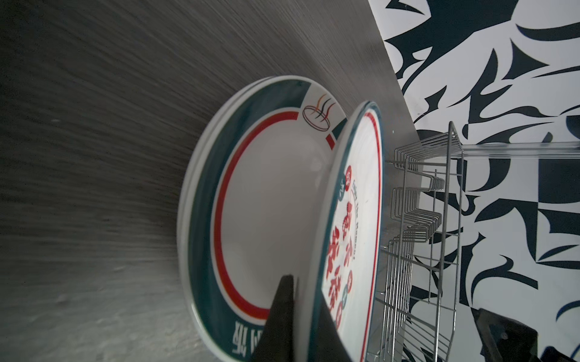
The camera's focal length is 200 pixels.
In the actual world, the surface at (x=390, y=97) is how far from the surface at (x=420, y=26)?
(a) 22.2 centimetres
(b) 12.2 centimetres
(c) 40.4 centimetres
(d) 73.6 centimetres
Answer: (b) 12.2 centimetres
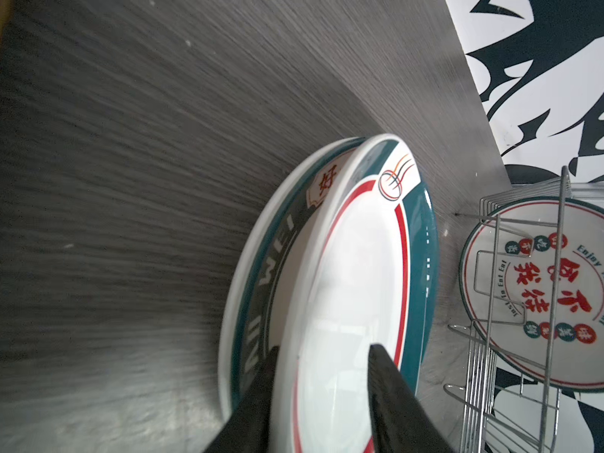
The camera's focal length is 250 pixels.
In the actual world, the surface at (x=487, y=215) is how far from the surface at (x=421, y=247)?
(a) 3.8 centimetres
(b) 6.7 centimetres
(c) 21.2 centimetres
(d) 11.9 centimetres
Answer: (c) 21.2 centimetres
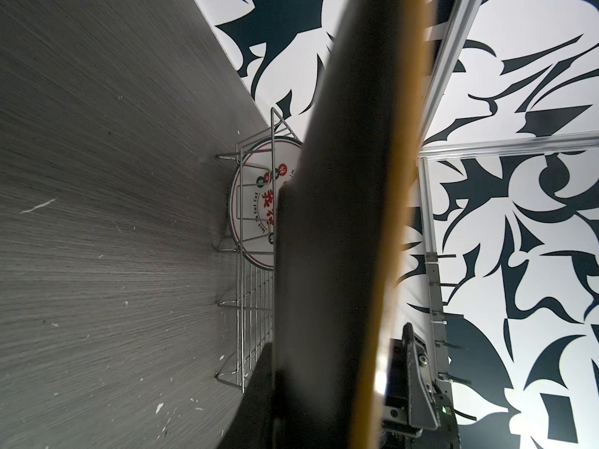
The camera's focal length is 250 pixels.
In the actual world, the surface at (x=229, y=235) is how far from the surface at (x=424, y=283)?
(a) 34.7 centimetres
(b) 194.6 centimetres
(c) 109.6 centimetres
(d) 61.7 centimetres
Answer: (d) 61.7 centimetres
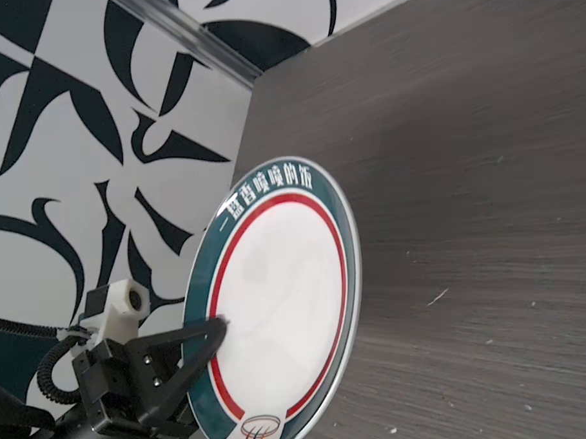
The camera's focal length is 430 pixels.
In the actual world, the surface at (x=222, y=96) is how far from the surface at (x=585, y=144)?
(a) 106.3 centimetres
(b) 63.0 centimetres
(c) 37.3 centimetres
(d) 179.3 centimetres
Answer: (b) 63.0 centimetres
